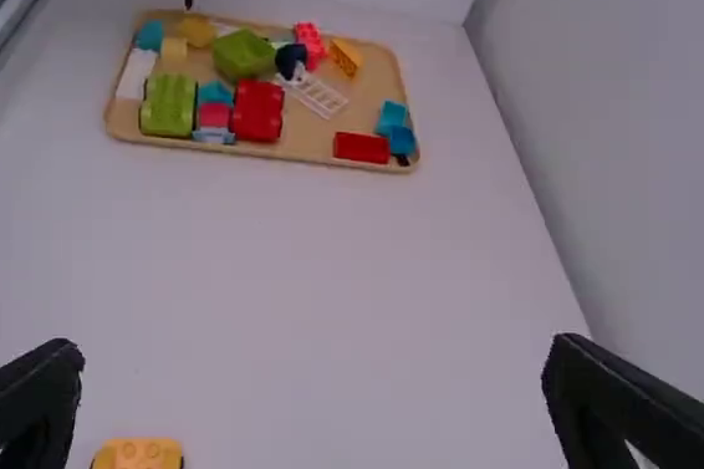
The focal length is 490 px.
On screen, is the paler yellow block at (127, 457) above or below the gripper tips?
below
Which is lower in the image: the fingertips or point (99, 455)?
point (99, 455)
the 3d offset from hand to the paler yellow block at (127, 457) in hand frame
left: 5.0 in, down: 9.2 in, forward: 5.6 in
